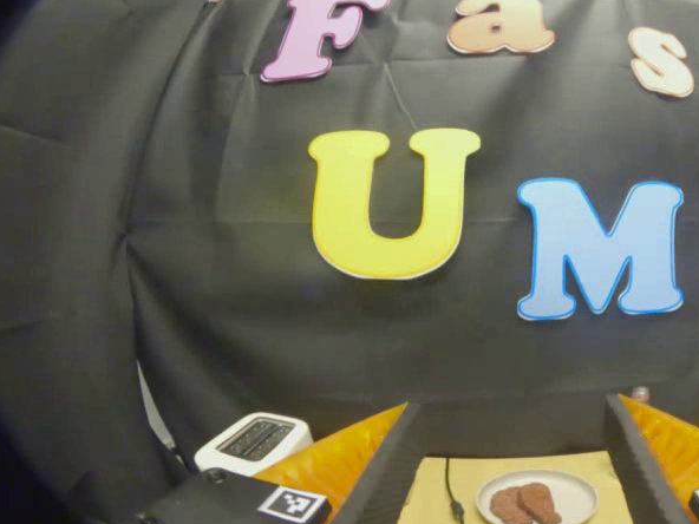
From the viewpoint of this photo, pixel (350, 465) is 109 millimeters away.
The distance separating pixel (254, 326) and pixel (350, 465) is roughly 748 millimeters.
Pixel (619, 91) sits 611 millimeters from the camera.
